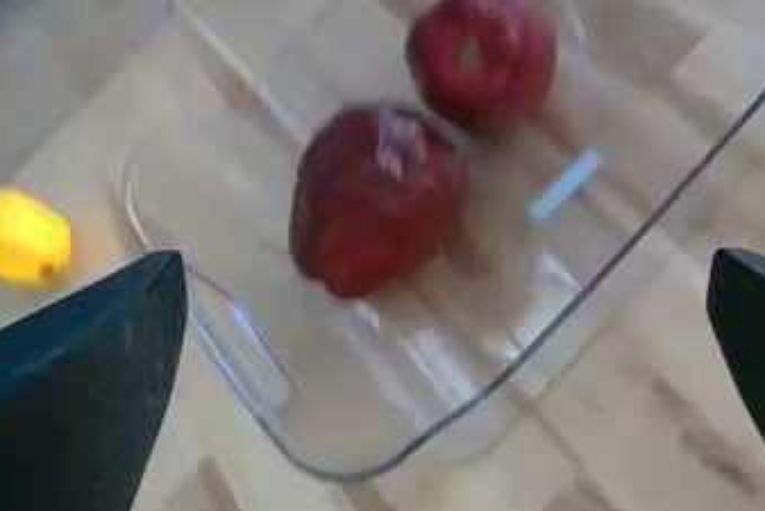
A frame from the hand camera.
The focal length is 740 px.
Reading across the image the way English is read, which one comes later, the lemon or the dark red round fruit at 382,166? The dark red round fruit
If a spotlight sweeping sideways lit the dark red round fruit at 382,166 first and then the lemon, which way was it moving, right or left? Left
